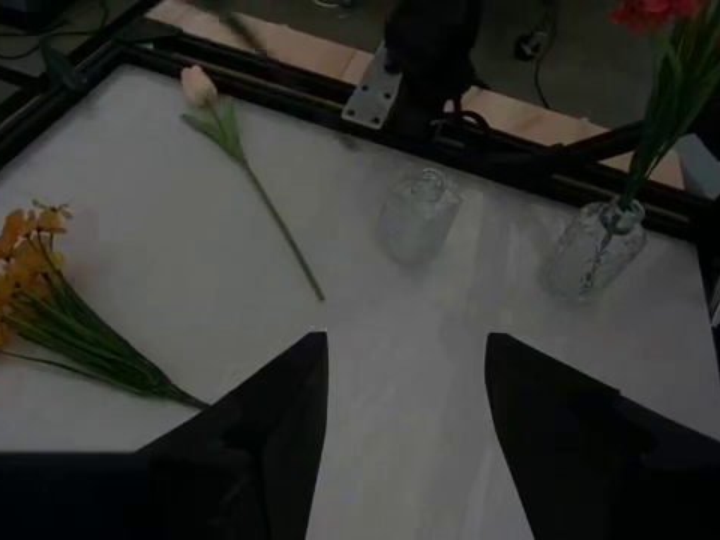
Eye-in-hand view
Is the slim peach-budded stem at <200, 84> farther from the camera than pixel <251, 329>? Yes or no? Yes
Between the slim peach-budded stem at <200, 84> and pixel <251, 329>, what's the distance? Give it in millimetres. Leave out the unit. 314
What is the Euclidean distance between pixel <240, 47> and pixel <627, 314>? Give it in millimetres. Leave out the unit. 581
